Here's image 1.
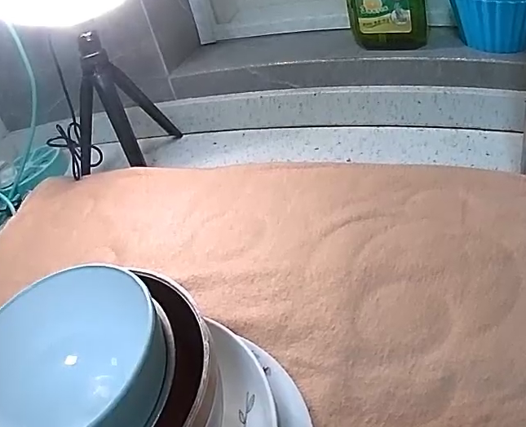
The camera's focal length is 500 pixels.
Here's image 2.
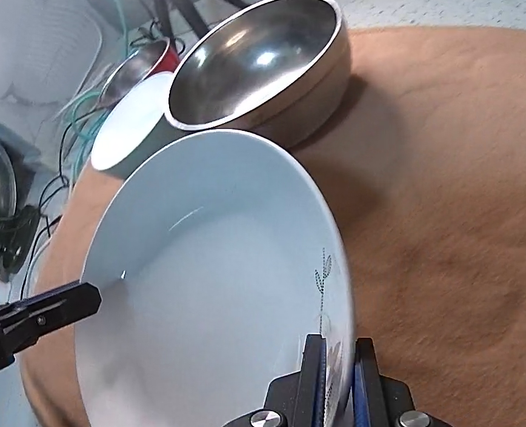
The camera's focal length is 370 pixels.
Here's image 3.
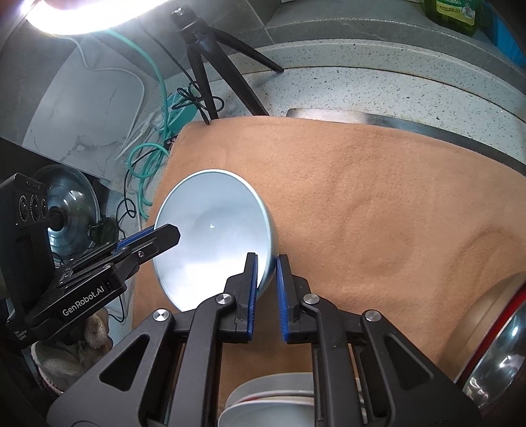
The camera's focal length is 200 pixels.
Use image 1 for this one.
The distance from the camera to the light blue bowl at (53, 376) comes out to 208 millimeters.
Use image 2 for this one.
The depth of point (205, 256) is 186 millimeters.
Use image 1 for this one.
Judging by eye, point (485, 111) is 527 millimeters from the camera.
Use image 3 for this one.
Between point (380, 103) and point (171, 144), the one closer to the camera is point (380, 103).
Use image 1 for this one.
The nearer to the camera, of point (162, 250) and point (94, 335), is point (94, 335).
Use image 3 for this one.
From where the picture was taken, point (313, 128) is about 200 millimeters away.
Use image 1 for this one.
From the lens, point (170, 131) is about 672 millimeters away.
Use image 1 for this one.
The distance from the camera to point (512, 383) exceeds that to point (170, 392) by 71 millimeters.
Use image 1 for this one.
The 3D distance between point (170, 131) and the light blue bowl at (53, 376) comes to 500 millimeters.
